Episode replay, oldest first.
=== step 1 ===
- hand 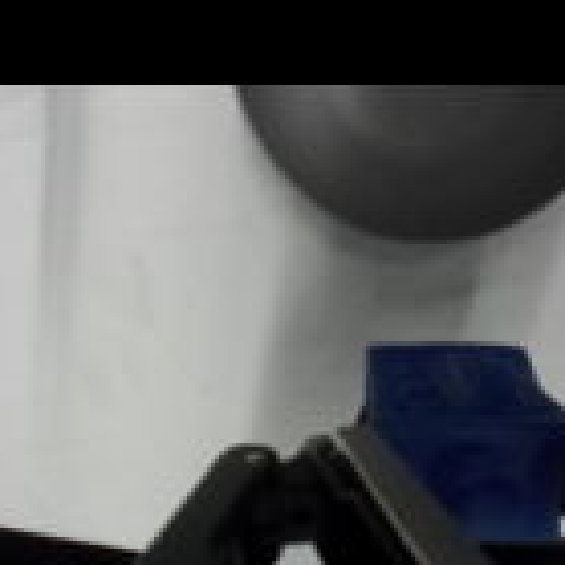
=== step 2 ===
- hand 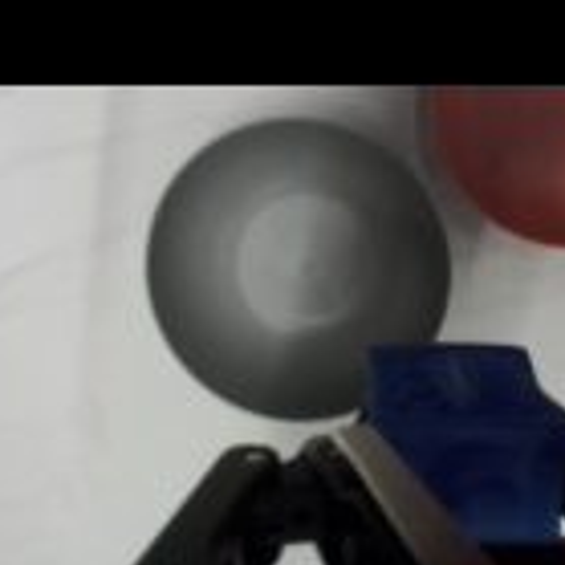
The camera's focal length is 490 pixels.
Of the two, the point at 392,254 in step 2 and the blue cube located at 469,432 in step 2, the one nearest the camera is the blue cube located at 469,432 in step 2.
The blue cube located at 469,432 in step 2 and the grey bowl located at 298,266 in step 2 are 24 cm apart.
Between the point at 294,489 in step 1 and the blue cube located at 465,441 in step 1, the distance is 5 cm.
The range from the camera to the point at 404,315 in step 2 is 32 cm.
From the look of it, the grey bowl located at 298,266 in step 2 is 34 cm from the camera.
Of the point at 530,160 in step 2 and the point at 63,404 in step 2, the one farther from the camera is the point at 63,404 in step 2.
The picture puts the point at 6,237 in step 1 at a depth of 31 cm.
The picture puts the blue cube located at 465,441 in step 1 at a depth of 11 cm.
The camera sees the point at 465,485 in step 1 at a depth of 12 cm.
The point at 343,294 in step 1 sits 29 cm from the camera.
